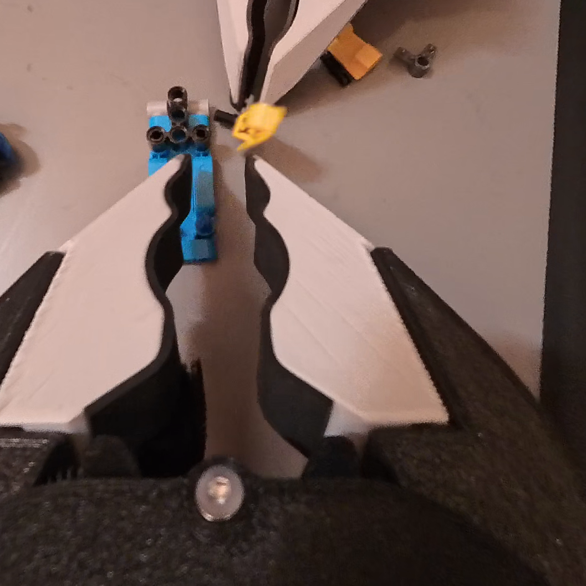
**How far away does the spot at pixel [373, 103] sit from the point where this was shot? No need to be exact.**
7 inches

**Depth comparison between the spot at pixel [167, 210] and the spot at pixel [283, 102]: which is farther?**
the spot at pixel [283, 102]

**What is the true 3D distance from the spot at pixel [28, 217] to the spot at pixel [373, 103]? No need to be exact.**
6 inches

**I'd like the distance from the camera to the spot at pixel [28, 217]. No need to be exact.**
6 inches

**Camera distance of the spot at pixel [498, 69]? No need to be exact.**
8 inches

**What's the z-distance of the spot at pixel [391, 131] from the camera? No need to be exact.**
7 inches

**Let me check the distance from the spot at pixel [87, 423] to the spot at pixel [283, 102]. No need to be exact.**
6 inches

